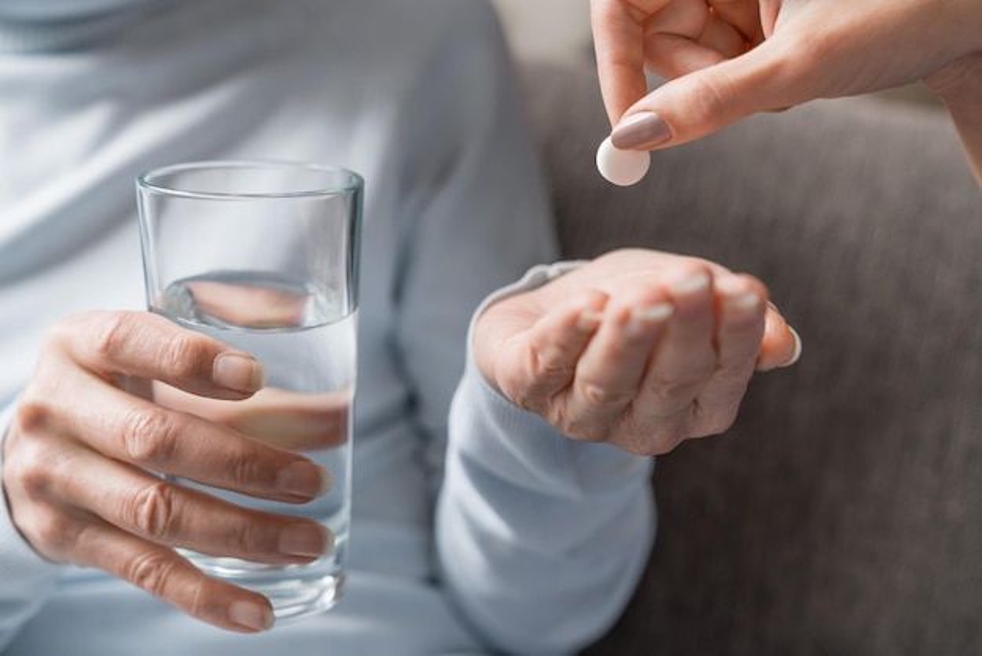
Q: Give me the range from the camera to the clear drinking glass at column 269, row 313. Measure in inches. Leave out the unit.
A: 20
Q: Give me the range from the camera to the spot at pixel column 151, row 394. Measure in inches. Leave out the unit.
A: 21
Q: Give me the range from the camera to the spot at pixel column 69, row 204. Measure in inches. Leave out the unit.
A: 26
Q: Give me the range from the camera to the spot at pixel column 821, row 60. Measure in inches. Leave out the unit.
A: 18
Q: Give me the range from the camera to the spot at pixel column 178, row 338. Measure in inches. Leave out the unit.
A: 19
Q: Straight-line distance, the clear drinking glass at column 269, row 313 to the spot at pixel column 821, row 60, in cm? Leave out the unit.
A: 18
